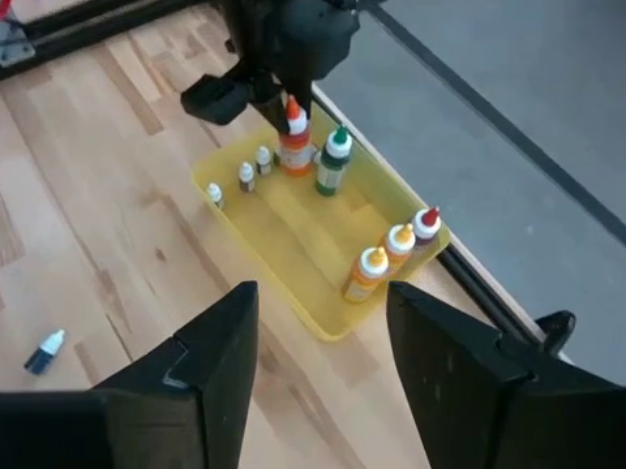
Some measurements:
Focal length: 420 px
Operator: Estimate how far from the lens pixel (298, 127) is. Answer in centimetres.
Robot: Roughly 43.4 cm.
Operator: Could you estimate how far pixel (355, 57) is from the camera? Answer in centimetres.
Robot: About 189.5 cm.
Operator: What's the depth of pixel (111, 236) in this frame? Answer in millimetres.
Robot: That's 501 mm.
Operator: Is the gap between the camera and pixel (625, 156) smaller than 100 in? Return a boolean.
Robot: true
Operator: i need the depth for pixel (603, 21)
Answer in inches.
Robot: The depth is 85.5 in.
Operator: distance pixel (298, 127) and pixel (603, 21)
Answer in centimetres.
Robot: About 246.3 cm.
